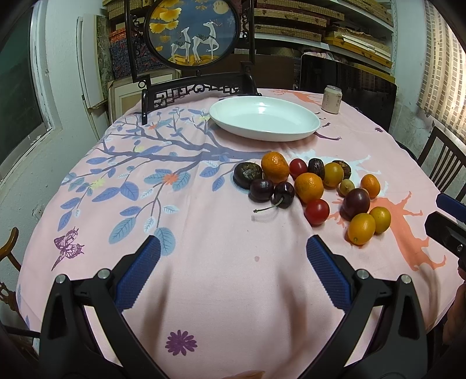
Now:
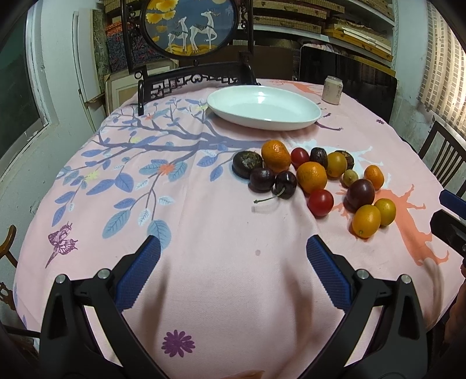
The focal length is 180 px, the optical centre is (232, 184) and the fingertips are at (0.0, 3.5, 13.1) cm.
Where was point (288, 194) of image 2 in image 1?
[286, 204]
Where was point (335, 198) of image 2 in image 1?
[331, 207]
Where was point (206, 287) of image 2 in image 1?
[209, 291]
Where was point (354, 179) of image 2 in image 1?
[351, 188]
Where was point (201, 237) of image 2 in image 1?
[204, 244]
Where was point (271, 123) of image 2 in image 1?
[271, 135]
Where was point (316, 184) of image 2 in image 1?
[313, 194]
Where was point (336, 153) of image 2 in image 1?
[333, 164]
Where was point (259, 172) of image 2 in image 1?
[258, 183]
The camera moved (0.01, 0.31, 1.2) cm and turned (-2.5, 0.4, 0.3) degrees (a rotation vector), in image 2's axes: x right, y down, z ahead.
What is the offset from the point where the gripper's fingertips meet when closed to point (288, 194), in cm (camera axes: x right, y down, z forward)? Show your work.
Same point in image 1: (286, 204)
Lens distortion: small
With the camera's turn undone = (286, 204) rotated by (2.5, -0.4, -0.3) degrees = (285, 196)
Disparity in x = 285 − 288 = -3 px, too small to triangulate
Estimated depth ≈ 20.2 cm
Right of the camera = (x − centre x) × depth / focal length = (288 − 232) × 20.2 / 180 = 6.3 cm
Down from the camera = (y − centre y) × depth / focal length = (194 − 184) × 20.2 / 180 = 1.1 cm
From the fingertips = (right, down, depth) − fingertips = (6.3, 1.1, 20.2) − (0.0, 3.5, 13.1) = (6.3, -2.4, 7.1) cm
Between the fingers? no
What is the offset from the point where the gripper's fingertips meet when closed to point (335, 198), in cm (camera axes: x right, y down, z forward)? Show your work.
Same point in image 1: (331, 207)
Lens distortion: too large to triangulate
Estimated depth ≈ 20.7 cm
Right of the camera ≈ 13.4 cm
Down from the camera ≈ 1.8 cm
From the fingertips = (right, down, depth) − fingertips = (13.4, 1.8, 20.7) − (0.0, 3.5, 13.1) = (13.4, -1.7, 7.6) cm
Between the fingers? no
